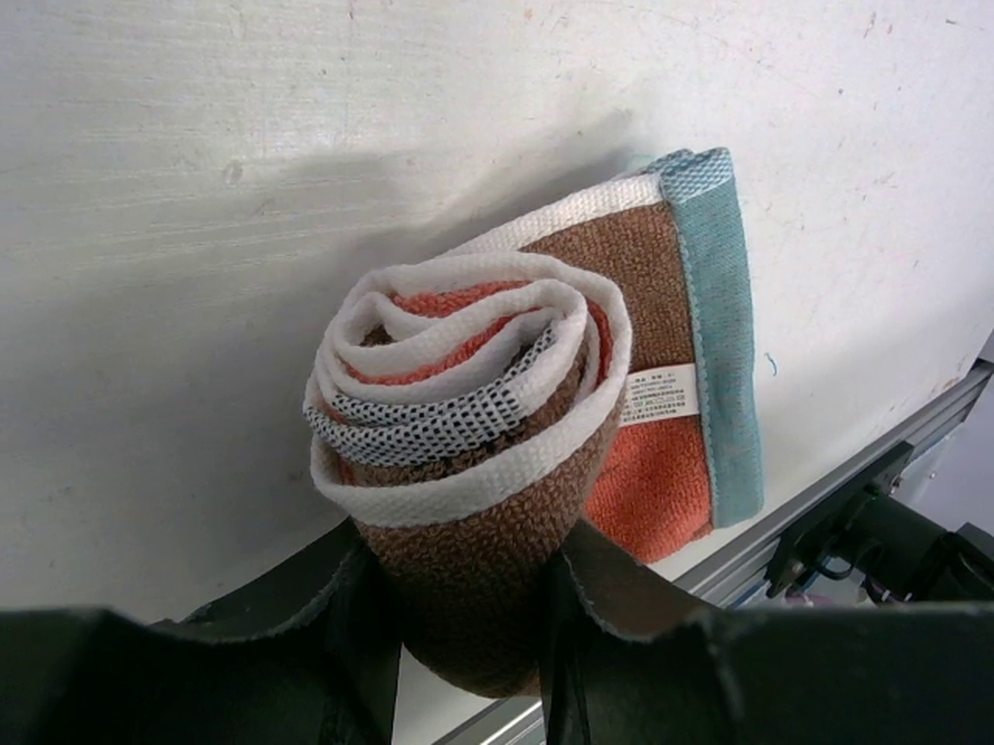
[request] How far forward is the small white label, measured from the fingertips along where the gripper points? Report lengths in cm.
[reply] 1.9
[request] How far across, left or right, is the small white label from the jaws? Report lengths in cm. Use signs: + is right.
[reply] +4.8
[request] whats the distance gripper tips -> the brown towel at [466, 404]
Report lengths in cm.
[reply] 6.1
